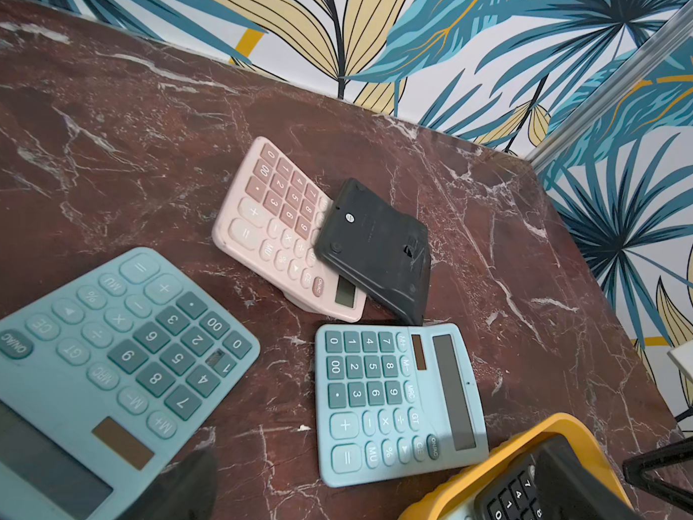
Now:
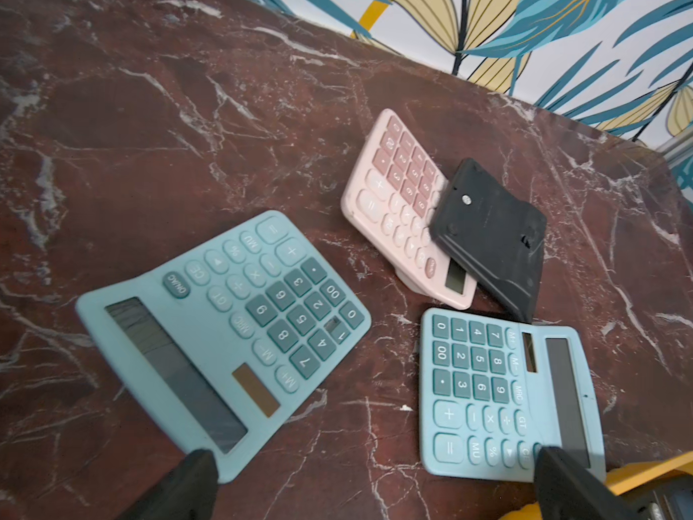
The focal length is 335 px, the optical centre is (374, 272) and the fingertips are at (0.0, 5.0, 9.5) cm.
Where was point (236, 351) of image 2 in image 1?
[96, 405]
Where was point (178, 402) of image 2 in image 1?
[15, 478]
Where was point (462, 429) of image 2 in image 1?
[359, 436]
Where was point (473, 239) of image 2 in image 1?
[356, 254]
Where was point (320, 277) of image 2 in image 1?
[199, 311]
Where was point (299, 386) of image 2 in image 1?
[177, 429]
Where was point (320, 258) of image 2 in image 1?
[199, 291]
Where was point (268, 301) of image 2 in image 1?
[136, 345]
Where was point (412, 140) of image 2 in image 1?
[291, 165]
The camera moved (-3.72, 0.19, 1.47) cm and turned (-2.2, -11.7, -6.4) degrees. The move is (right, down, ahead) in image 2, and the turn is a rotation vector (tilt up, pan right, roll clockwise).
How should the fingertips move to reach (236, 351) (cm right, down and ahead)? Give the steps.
Same point in image 1: (96, 405)
Lens distortion: small
With the camera's turn undone = (96, 405) rotated by (2.2, 11.7, 6.4) degrees = (188, 350)
Parallax in x = 188 - 236 = -48 px
Pixels from centre = 188 - 374 = -186 px
Depth = (focal length * move right - pixels from centre * move ahead) / parallax = (335 * (-3.72) - (-186) * 1.47) / (-48) = (-1246.2 - (-273.42)) / (-48) = -972.78 / (-48) = 20.3 cm
Right of the camera ~ -8.4 cm
Down from the camera ~ 4.5 cm
Offset = (right, down, depth) - fingertips = (-8.4, 4.5, 20.3) - (0.0, 5.0, 9.5) = (-8.4, -0.5, 10.8) cm
Would closing now pinch that exact spot? no
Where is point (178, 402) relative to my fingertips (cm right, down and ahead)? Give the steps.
Same point in image 1: (15, 478)
Lens distortion: small
With the camera's turn undone = (15, 478) rotated by (2.2, 11.7, 6.4) degrees = (126, 398)
Parallax in x = 126 - 178 = -52 px
Pixels from centre = 126 - 374 = -248 px
Depth = (focal length * move right - pixels from centre * move ahead) / parallax = (335 * (-3.72) - (-248) * 1.47) / (-52) = (-1246.2 - (-364.56)) / (-52) = -881.64 / (-52) = 17.0 cm
Right of the camera ~ -10.0 cm
Down from the camera ~ 6.2 cm
Offset = (right, down, depth) - fingertips = (-10.0, 6.2, 17.0) - (0.0, 5.0, 9.5) = (-10.0, 1.2, 7.5) cm
Would closing now pinch that exact spot? no
